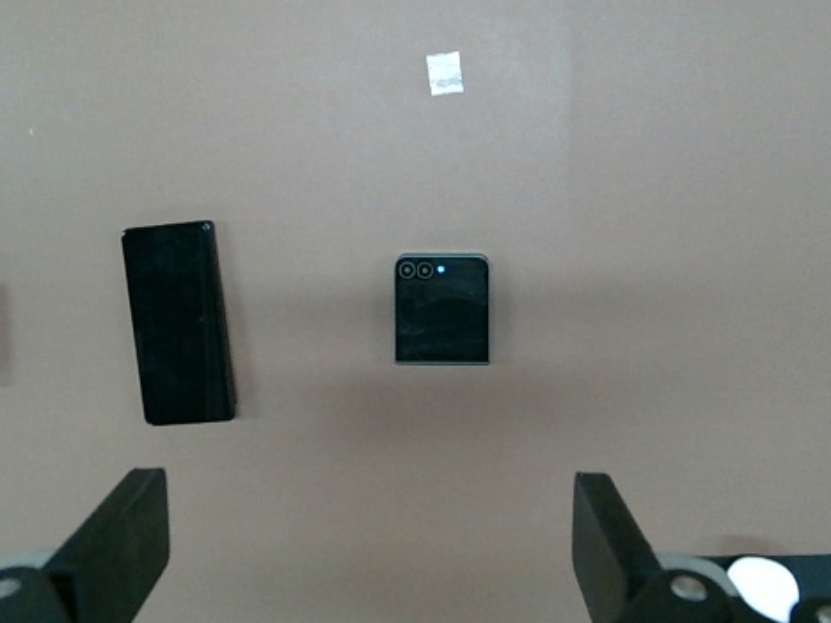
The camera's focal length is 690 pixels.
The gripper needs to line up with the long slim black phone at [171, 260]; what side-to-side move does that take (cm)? Something like 18 centimetres to the left.
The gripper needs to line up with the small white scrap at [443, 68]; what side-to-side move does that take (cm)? Something like 3 centimetres to the right.
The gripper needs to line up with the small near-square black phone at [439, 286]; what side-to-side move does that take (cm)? Something like 3 centimetres to the right.
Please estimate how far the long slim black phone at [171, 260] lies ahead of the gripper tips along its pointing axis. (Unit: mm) Roughly 365 millimetres ahead of the tips.
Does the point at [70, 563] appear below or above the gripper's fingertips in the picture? The point at [70, 563] appears below the gripper's fingertips in the picture.
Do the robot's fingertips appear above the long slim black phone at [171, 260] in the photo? No.
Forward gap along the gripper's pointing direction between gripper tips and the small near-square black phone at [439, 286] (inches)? The small near-square black phone at [439, 286]: 14 inches.
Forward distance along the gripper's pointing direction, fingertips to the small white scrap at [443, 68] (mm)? 357 millimetres or so.
